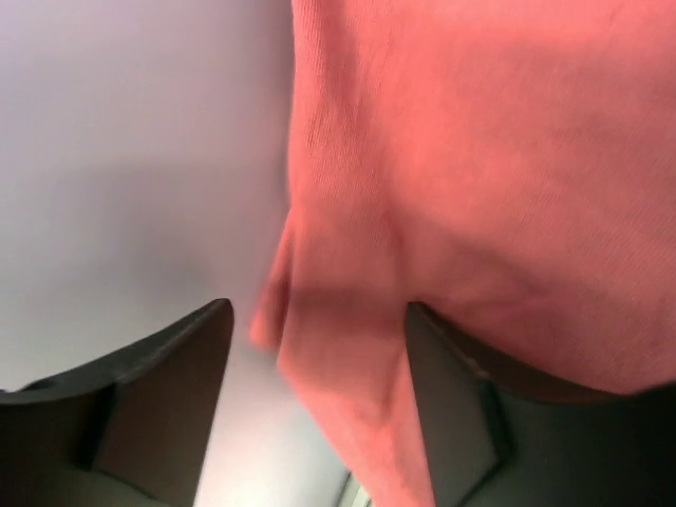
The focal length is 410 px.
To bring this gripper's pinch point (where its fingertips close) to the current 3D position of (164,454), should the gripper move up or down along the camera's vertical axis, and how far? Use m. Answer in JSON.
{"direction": "down", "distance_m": 0.026}

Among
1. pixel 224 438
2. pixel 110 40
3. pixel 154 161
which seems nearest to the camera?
pixel 110 40

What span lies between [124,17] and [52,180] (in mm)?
46

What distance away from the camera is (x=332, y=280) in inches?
5.94

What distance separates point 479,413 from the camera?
0.239 ft

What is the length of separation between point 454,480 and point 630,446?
5.6 cm

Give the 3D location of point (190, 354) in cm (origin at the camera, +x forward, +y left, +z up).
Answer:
(10.7, 3.7, -2.4)

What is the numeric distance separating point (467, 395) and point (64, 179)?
0.114 meters

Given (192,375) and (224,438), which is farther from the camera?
(224,438)

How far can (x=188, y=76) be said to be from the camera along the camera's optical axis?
0.121 metres

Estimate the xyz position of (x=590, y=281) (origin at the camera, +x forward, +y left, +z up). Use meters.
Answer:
(0.107, -0.067, -0.006)

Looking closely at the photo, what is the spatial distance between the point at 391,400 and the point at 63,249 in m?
0.121

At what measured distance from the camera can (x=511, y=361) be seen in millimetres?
88

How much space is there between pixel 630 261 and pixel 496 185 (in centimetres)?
3.8

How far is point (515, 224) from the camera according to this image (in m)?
0.115

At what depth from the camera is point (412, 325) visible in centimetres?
13.3

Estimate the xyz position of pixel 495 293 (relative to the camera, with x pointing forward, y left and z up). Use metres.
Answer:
(0.126, -0.050, -0.010)

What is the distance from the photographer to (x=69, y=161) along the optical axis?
10.9cm

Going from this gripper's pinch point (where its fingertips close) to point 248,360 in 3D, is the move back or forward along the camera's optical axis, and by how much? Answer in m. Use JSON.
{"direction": "forward", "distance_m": 0.055}

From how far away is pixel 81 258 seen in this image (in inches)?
4.86

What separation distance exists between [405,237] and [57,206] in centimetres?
10.4

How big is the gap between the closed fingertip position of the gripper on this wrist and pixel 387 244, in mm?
33

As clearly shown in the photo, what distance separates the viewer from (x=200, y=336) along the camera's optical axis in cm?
11.4

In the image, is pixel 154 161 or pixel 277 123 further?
pixel 277 123

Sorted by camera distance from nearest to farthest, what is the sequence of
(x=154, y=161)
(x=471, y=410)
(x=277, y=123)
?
1. (x=471, y=410)
2. (x=154, y=161)
3. (x=277, y=123)

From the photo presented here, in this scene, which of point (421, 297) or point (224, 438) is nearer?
point (421, 297)

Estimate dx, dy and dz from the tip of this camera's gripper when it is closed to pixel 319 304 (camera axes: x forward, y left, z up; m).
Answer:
(0.003, 0.000, 0.000)
